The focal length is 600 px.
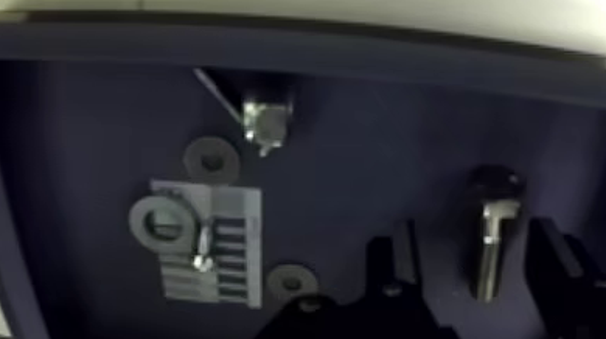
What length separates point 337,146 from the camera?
173 millimetres

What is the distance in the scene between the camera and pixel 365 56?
14.1 centimetres

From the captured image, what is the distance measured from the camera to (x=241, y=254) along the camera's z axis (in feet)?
0.641

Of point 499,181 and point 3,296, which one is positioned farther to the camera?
point 3,296

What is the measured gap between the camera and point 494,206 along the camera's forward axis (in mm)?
162

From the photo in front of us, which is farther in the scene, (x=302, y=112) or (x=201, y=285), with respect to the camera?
(x=201, y=285)

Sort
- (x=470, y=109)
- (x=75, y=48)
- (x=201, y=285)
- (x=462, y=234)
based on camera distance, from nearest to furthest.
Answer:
1. (x=75, y=48)
2. (x=470, y=109)
3. (x=462, y=234)
4. (x=201, y=285)

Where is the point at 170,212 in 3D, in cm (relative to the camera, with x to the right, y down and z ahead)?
(-4.3, 1.4, 18.9)

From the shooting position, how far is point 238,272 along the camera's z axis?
200mm

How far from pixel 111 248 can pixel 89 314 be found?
3.7 centimetres

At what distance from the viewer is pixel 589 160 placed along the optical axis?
0.546ft

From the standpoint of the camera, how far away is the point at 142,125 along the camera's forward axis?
0.576 feet

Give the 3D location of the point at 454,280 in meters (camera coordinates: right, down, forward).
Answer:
(0.051, 0.038, 0.194)

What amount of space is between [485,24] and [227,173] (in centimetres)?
8.6

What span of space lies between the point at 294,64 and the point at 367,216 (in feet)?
0.216

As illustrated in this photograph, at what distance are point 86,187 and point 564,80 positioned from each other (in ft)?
0.490

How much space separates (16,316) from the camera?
0.631ft

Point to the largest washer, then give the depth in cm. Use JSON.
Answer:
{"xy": [162, 220], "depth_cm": 19.1}
